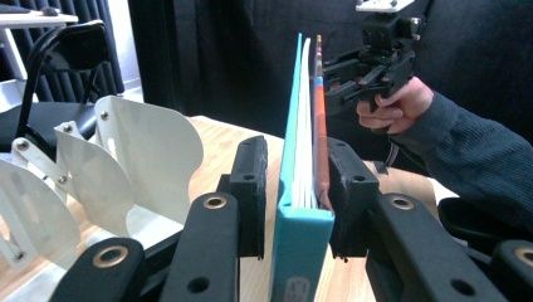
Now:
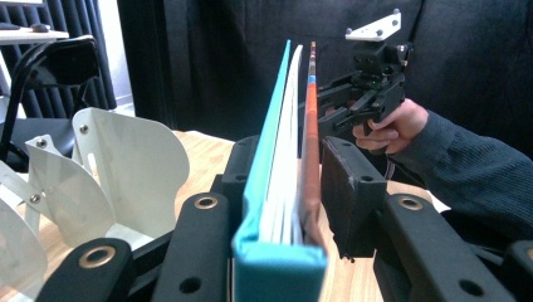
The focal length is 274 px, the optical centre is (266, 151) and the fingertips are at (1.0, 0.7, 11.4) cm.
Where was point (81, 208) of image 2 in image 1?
[102, 189]
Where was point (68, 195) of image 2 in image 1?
[91, 177]
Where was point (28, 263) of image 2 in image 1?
[58, 237]
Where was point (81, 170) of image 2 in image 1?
[103, 154]
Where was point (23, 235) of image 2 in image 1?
[53, 213]
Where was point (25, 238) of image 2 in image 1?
[56, 215]
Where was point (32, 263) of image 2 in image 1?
[61, 237]
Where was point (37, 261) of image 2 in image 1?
[66, 235]
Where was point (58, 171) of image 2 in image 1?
[83, 155]
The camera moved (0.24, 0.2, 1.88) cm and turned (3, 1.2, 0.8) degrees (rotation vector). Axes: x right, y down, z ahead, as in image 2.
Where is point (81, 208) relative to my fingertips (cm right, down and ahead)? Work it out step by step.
In image 1: (102, 189)
Lens distortion: small, but the parallax is too slight for a reliable depth
Depth by eye ≈ 27.5 cm
Right of the camera ≈ -18.8 cm
Down from the camera ≈ 5.8 cm
Offset = (right, down, depth) - fingertips = (-18.8, 5.8, 27.5) - (1.0, 0.7, 11.4) = (-19.8, 5.1, 16.1) cm
Between the fingers? no
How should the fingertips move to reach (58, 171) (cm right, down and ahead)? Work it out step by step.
In image 1: (83, 155)
Lens distortion: small
With the camera's turn undone = (83, 155) rotated by (-3, -1.2, -0.8) degrees = (74, 172)
Shift in x = 74 - 58 = 16 px
Pixels from centre = 74 - 266 = -192 px
Depth = (focal length · move right - pixels from centre · move ahead) / shift = (274 · 0.24 - (-192) · 1.88) / 16 = (65.76 - (-360.96)) / 16 = 426.72 / 16 = 26.7 cm
Right of the camera ≈ -20.5 cm
Down from the camera ≈ 2.0 cm
Offset = (right, down, depth) - fingertips = (-20.5, 2.0, 26.7) - (1.0, 0.7, 11.4) = (-21.5, 1.3, 15.3) cm
Between the fingers? no
